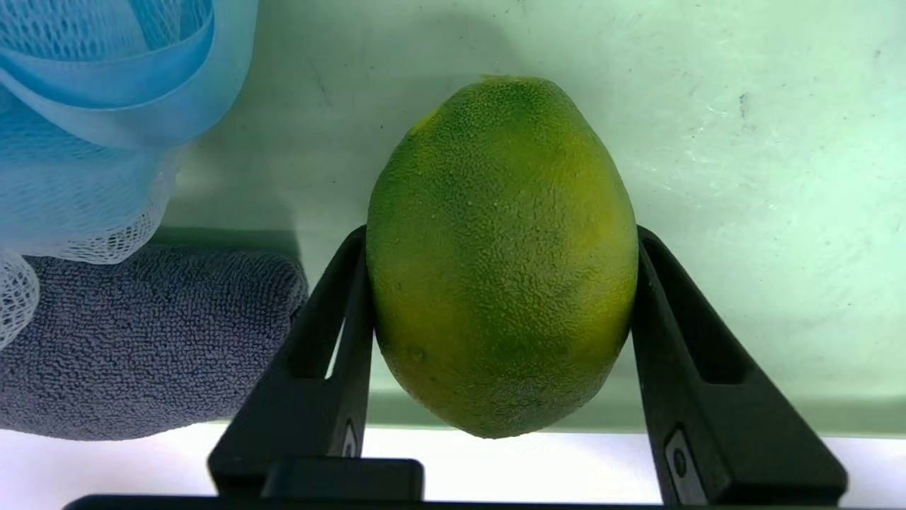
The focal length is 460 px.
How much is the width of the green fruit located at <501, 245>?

around 5.7 centimetres

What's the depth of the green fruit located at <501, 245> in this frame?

around 8.5 centimetres

